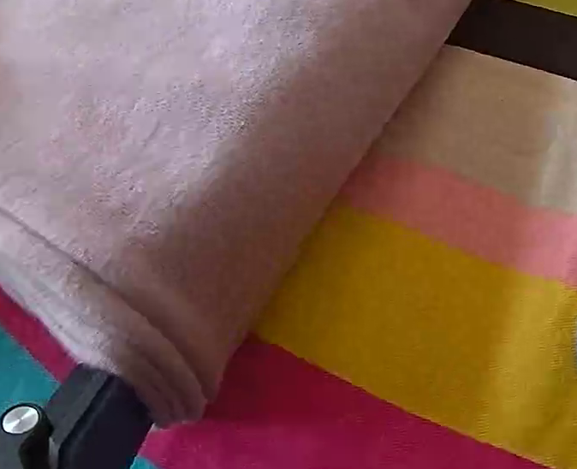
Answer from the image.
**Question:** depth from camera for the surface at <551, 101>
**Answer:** 15.6 cm.

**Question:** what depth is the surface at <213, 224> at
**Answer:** 11.1 cm.

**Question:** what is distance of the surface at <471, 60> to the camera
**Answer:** 17.5 cm.

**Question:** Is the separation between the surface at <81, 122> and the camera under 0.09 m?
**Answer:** Nope.

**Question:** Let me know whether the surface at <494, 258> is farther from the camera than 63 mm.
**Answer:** Yep.

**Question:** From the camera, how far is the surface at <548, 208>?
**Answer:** 13.3 cm.

